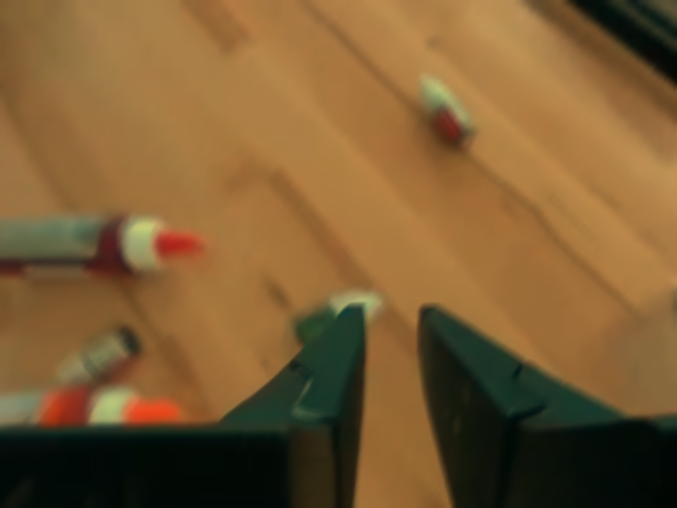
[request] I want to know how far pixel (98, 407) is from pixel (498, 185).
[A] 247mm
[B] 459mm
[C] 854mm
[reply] [A] 247mm
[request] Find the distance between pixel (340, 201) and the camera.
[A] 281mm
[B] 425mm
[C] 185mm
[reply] [A] 281mm
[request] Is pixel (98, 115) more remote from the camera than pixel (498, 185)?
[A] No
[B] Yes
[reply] [B] Yes
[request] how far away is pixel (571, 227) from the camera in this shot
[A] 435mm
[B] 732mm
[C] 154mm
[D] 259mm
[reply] [D] 259mm
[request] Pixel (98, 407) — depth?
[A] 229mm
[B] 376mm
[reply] [A] 229mm
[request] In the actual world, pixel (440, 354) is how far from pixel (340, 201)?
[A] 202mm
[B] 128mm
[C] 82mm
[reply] [A] 202mm
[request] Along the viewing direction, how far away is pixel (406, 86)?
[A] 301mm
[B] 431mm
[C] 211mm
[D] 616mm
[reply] [A] 301mm
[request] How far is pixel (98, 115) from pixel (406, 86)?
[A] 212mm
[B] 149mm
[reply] [A] 212mm
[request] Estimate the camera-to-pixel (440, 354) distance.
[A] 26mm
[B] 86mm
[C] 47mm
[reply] [B] 86mm
